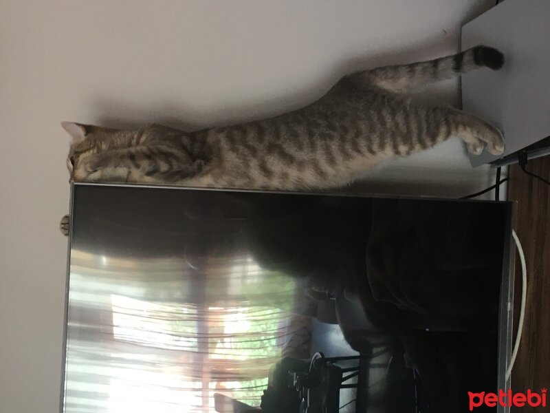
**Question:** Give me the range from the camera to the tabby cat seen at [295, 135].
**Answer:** The tabby cat seen at [295, 135] sits about 85.6 cm away.

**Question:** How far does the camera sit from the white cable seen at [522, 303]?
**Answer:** 87.7 cm from the camera.

